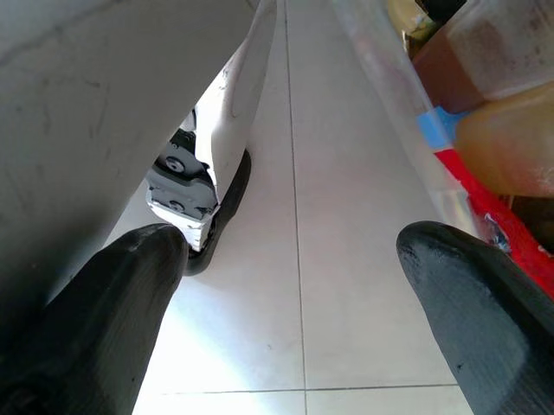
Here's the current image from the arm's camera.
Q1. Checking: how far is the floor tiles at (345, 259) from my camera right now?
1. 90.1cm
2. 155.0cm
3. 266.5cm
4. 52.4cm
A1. 4.

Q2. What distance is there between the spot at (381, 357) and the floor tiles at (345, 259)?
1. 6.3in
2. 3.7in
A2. 1.

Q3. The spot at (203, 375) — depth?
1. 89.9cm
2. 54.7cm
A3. 2.

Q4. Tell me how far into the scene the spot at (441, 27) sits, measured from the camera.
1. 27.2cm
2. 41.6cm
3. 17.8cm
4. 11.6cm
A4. 1.

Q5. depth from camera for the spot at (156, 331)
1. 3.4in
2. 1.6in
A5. 1.

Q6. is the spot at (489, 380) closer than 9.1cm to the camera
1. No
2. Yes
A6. 2.

